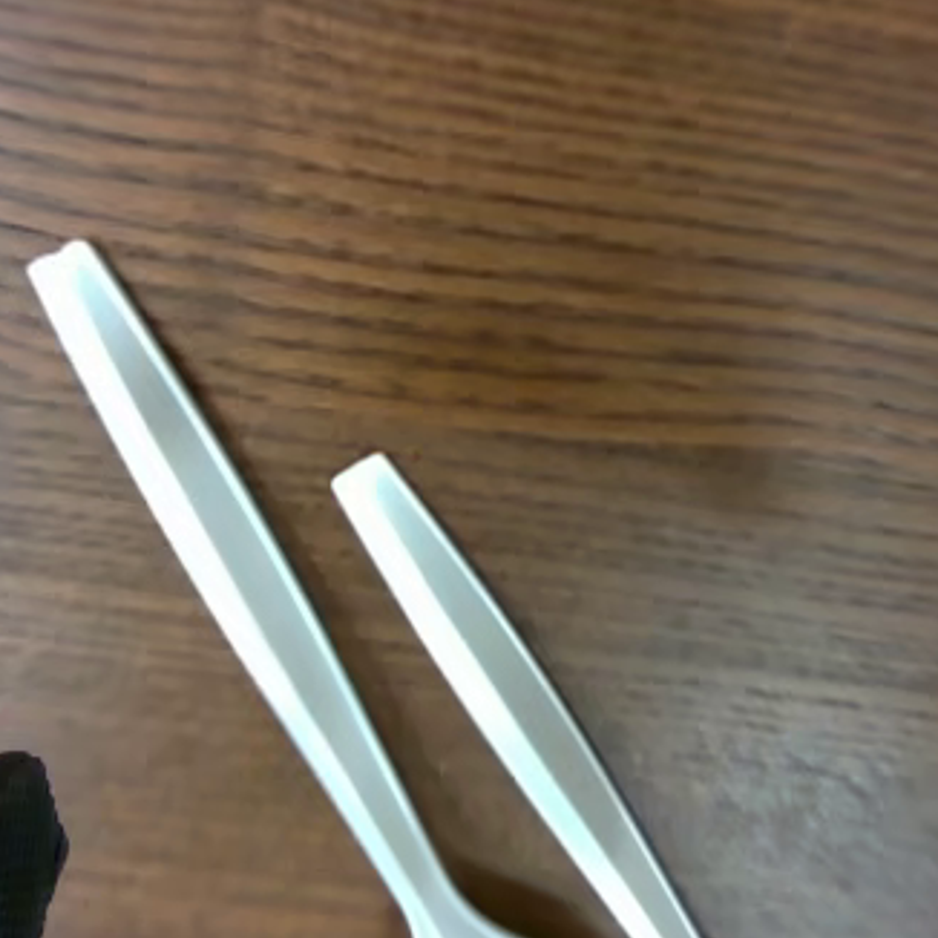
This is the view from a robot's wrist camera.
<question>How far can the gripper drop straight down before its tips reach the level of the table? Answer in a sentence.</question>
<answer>The tips are 1.3 in up.</answer>
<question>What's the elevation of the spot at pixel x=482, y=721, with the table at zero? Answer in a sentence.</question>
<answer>It's 0.0 in up.</answer>
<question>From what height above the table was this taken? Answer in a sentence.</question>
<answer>The camera is at 4.4 in.</answer>
